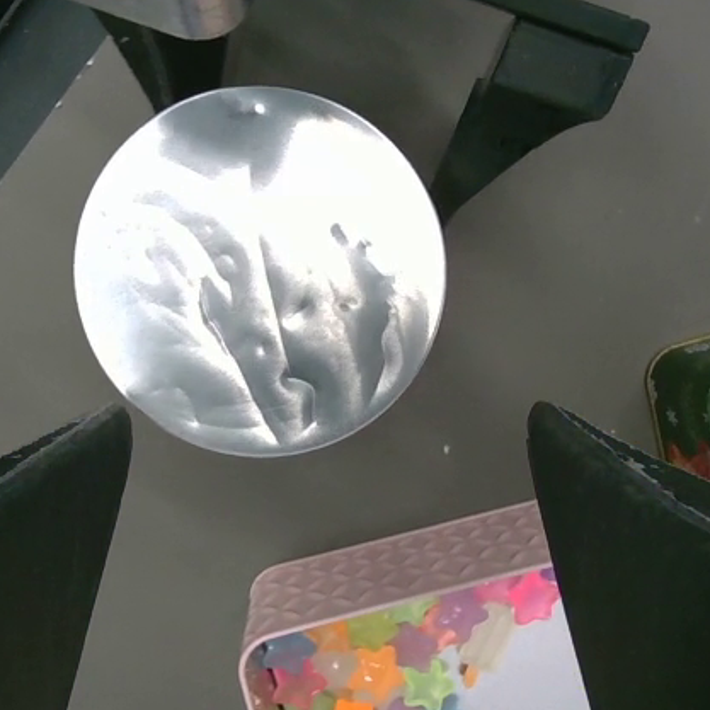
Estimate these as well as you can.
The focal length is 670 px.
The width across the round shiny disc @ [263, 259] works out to 8.4 cm.
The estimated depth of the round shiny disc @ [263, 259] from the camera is 14.9 cm.
